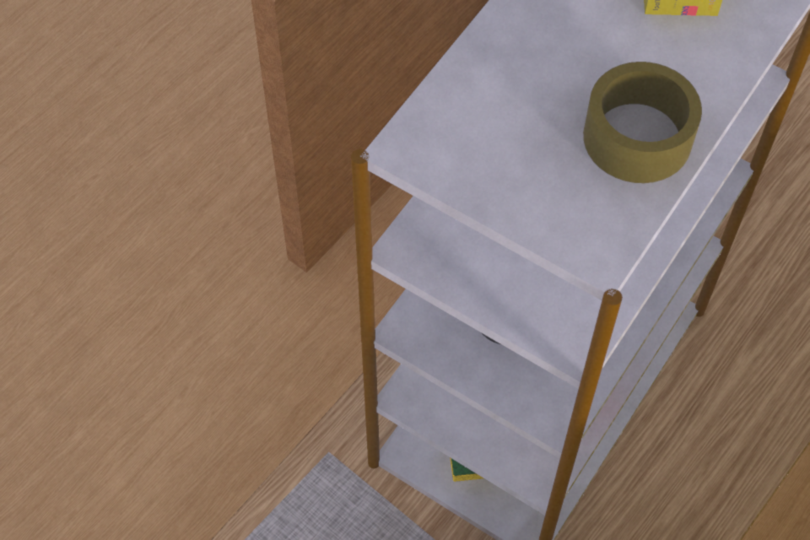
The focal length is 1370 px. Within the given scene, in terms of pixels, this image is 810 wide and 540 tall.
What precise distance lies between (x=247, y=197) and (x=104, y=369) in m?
0.52

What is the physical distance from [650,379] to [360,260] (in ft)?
2.20

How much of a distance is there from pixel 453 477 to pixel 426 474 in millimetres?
39

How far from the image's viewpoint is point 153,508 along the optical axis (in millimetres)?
2752

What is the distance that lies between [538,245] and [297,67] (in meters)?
1.35

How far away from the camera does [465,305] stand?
134.4cm

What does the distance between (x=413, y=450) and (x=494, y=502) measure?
129mm

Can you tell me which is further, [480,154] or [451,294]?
[451,294]

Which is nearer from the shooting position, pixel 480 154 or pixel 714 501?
pixel 480 154

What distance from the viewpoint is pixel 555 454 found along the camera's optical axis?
57.74 inches

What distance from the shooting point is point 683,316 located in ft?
6.36

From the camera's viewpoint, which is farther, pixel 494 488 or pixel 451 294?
pixel 494 488

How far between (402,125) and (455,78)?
0.07 meters

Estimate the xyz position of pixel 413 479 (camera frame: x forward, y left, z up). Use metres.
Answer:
(1.815, -0.011, -0.278)

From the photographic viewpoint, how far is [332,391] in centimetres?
288.1

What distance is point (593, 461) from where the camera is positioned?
1.83 meters

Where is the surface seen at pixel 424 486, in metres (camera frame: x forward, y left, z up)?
(1.811, -0.026, -0.286)

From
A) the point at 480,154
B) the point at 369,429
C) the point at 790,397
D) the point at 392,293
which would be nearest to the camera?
the point at 480,154

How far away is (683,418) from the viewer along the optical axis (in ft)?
6.16

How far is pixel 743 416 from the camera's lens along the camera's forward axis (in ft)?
6.17

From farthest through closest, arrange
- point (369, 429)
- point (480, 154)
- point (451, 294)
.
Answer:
1. point (369, 429)
2. point (451, 294)
3. point (480, 154)

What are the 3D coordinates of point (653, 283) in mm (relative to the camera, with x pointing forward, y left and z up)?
(1357, -246, -13)

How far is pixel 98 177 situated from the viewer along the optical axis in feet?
10.34
